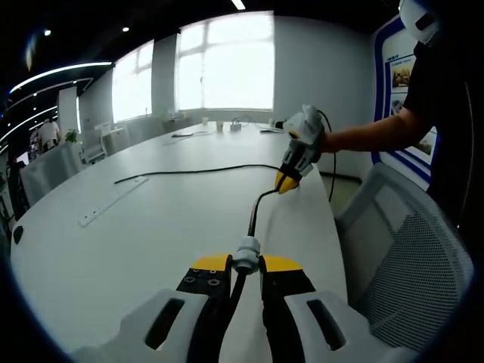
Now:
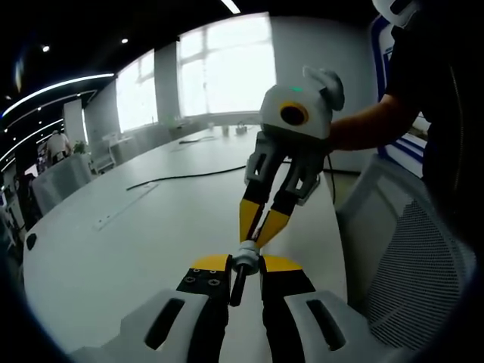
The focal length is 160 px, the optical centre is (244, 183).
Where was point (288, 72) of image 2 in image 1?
[287, 72]
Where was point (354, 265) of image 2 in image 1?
[352, 273]
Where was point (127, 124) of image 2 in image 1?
[120, 114]
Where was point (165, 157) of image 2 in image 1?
[156, 151]
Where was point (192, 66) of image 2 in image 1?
[190, 59]
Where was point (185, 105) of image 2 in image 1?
[180, 98]
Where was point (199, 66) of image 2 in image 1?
[197, 60]
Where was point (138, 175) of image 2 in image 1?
[128, 168]
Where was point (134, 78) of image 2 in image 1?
[132, 68]
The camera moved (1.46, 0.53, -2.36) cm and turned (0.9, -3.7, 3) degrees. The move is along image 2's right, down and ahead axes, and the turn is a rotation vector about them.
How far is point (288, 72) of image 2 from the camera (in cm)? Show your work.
Match in image 1: (287, 72)
Lens distortion: too large to triangulate
Estimated depth ≈ 183.4 cm
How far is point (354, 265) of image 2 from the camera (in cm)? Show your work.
Match in image 1: (352, 273)
Lens distortion: too large to triangulate
Estimated depth ≈ 20.9 cm
